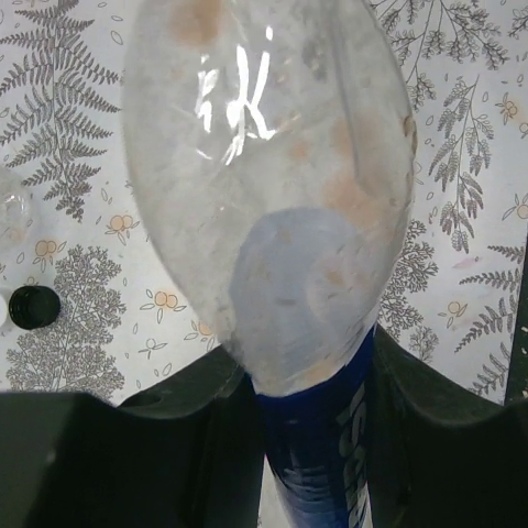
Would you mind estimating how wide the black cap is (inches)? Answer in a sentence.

A gripper closing on the black cap needs an opening of about 1.3 in.

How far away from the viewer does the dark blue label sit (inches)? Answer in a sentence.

The picture puts the dark blue label at a depth of 3.7 in.

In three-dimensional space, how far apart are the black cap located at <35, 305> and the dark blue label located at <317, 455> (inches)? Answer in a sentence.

Measured in 3D, the distance from the black cap located at <35, 305> to the dark blue label located at <317, 455> is 11.2 in.

